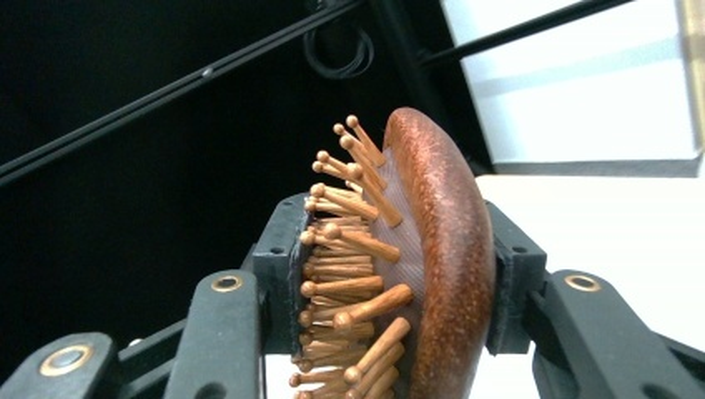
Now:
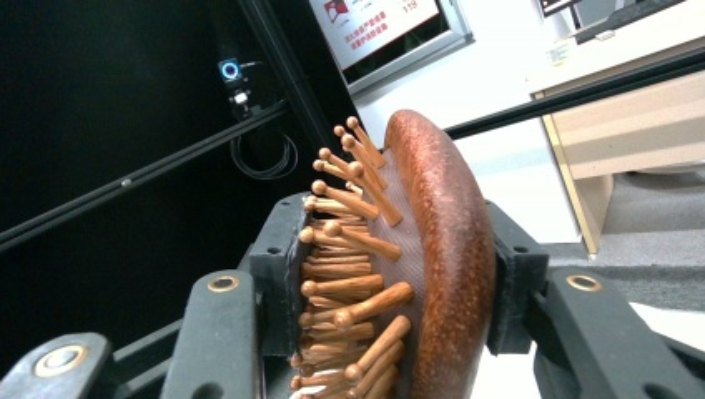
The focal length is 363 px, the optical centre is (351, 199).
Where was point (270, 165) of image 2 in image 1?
[343, 62]
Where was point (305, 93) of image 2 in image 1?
out of view
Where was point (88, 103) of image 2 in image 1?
out of view
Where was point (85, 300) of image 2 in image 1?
[179, 180]
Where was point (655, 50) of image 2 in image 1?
out of view
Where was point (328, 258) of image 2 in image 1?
moved
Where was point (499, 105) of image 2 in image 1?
out of view
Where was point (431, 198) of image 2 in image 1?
moved
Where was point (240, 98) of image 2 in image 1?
out of view
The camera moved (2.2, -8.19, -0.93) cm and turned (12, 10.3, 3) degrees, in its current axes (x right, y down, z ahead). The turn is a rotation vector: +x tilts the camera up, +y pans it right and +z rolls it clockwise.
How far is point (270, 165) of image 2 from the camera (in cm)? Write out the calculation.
Same point in image 1: (343, 62)
Lens distortion: small
With the camera's turn undone = (343, 62) rotated by (-12, -10.3, -3) degrees = (274, 144)
Parallax in y = 144 - 165 = -21 px
Pixels from centre = 144 - 199 = -55 px
Depth = (focal length * move down - pixels from centre * move ahead) / parallax = (363 * (-8.19) - (-55) * (-0.93)) / (-21) = (-2972.97 - 51.15) / (-21) = -3024.12 / (-21) = 144.0 cm
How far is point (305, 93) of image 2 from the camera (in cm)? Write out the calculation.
Same point in image 1: out of view, so can't triangulate
Depth by eye ≈ 141.2 cm
